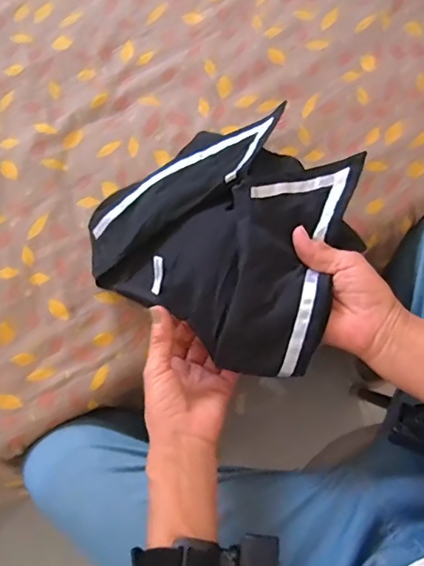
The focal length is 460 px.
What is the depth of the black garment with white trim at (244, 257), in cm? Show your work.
Endpoints: (99, 203), (320, 343)
Real size ≈ 25.3 cm
Apparent size = √((320 - 99)² + (343 - 203)²) = 262 px
Depth = focal length × real size / apparent size = 460 × 25.3 / 262 = 44.4 cm
